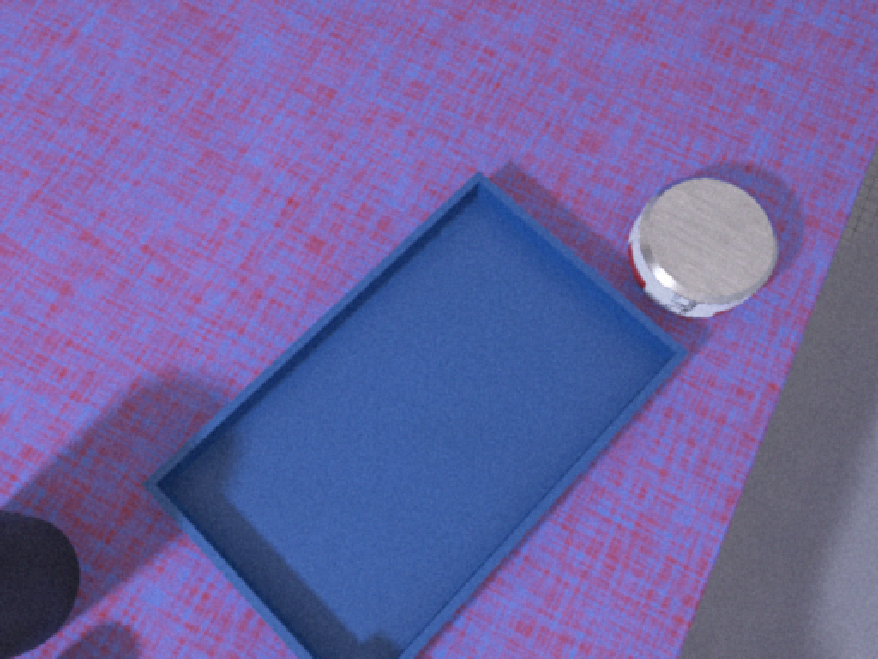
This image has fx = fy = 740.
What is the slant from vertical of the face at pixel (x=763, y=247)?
Approx. 88°.
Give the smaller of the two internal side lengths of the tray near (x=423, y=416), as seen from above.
Approx. 16.1 cm.
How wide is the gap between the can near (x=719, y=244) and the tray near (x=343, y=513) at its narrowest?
Approx. 2.0 cm.
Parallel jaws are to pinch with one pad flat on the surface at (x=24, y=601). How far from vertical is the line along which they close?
Approx. 88°.
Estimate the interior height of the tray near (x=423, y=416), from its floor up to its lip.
Approx. 2.0 cm.
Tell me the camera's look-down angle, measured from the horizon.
Approx. 73°.
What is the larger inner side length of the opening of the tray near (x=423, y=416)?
Approx. 26.3 cm.
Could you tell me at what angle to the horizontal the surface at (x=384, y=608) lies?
Approx. 0°.
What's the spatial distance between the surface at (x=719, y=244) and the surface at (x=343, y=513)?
Approx. 27.5 cm.
